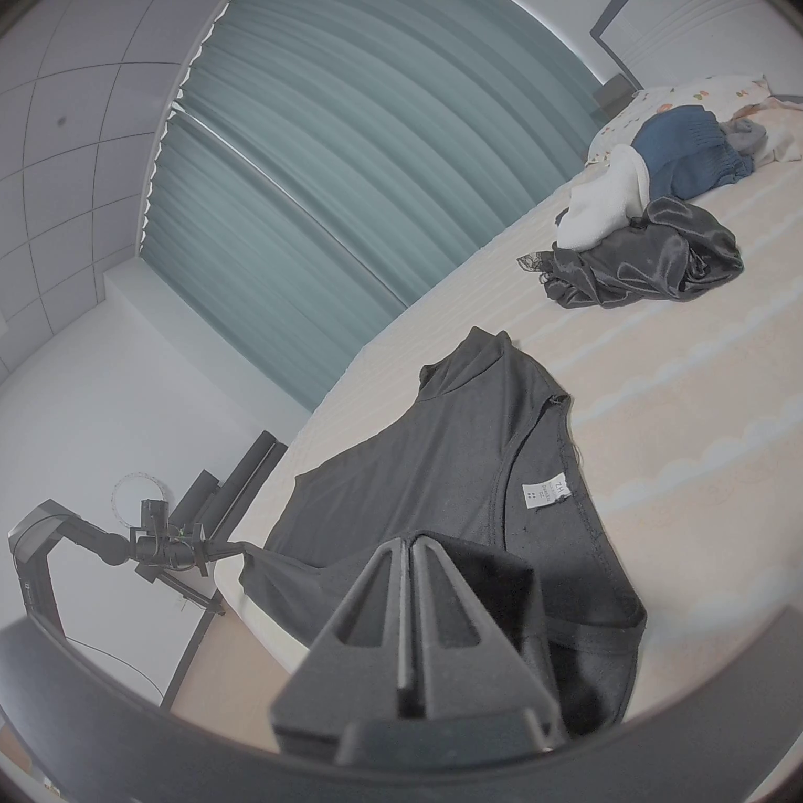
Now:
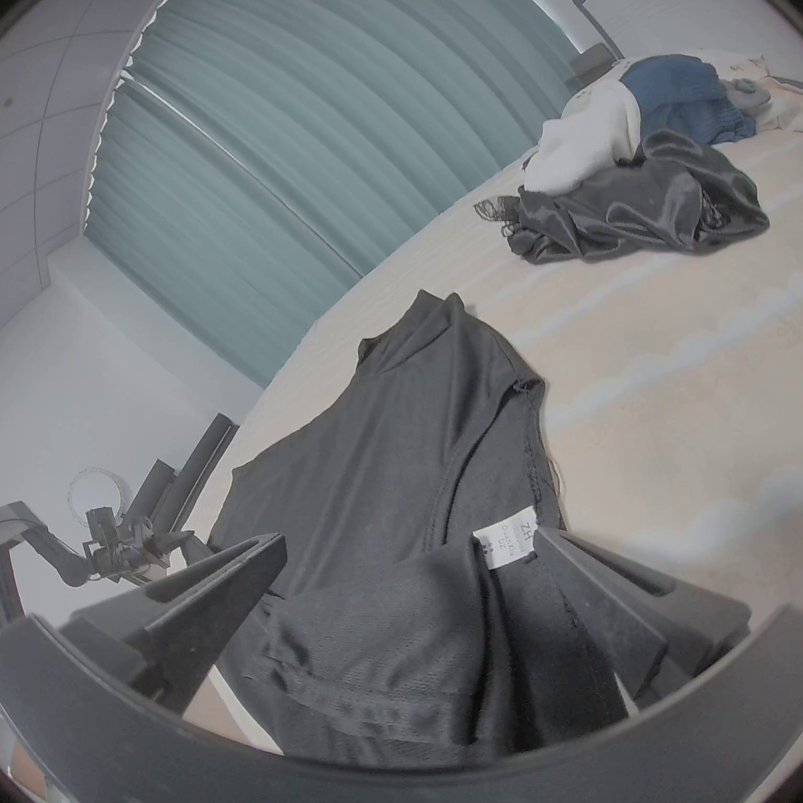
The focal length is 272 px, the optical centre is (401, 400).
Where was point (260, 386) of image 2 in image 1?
[306, 407]
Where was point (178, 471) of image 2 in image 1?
[222, 482]
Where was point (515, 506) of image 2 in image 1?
[551, 474]
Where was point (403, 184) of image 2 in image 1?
[444, 219]
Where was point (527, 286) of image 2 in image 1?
[560, 326]
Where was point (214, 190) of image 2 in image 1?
[267, 223]
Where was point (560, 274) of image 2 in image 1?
[584, 317]
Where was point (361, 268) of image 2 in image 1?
[405, 298]
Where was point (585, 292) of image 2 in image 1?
[601, 332]
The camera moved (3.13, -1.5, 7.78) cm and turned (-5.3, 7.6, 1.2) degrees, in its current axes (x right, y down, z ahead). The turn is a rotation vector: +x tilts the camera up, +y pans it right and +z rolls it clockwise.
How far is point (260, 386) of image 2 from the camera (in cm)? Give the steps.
Match in image 1: (306, 407)
Lens distortion: too large to triangulate
Depth ≈ 252.9 cm
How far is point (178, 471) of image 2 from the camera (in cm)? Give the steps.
Match in image 1: (222, 482)
Lens distortion: too large to triangulate
Depth ≈ 181.9 cm
